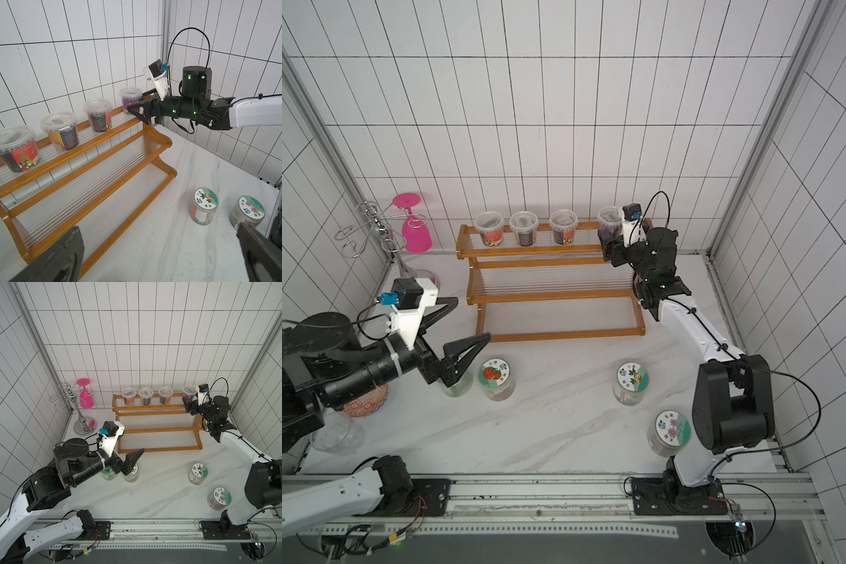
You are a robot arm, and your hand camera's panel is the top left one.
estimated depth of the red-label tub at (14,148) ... 27.4 cm
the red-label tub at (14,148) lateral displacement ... 24.9 cm left
